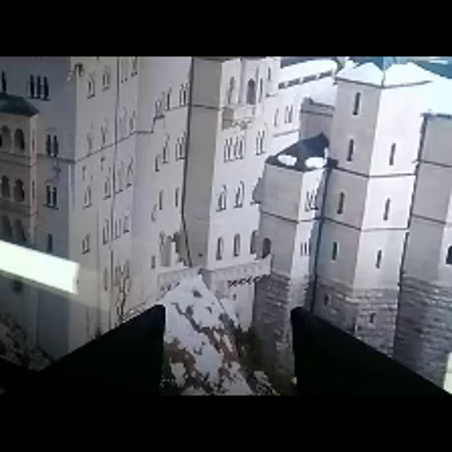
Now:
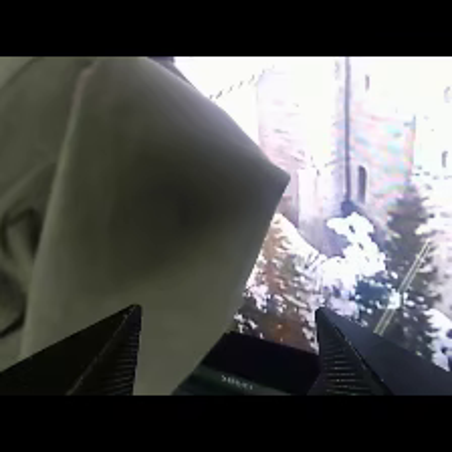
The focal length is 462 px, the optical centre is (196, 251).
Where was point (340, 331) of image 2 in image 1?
on the gripper
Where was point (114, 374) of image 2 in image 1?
on the gripper
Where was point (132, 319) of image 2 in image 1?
on the gripper
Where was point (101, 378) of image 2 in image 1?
on the gripper
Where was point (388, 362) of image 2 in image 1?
on the gripper
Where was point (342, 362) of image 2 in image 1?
on the gripper
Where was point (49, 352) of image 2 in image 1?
on the gripper
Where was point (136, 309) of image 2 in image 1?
on the gripper
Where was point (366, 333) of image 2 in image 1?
on the gripper
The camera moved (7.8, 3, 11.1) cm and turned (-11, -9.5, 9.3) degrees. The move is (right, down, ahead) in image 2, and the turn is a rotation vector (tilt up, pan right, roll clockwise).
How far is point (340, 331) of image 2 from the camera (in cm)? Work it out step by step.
Match in image 1: it moves with the camera, so can't triangulate
Estimated depth ≈ 14.8 cm
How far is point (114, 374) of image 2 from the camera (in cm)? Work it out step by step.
Match in image 1: it moves with the camera, so can't triangulate
Estimated depth ≈ 14.0 cm
